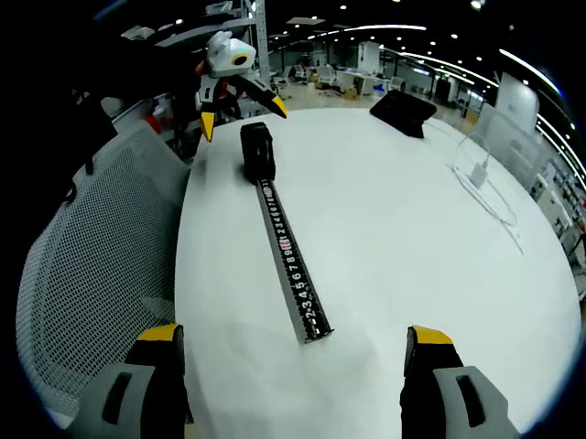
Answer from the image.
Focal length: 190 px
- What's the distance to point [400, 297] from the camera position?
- 17.1 cm
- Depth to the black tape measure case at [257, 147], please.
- 26.5 cm
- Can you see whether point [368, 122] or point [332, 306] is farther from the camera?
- point [368, 122]
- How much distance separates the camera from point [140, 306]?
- 14.9 cm
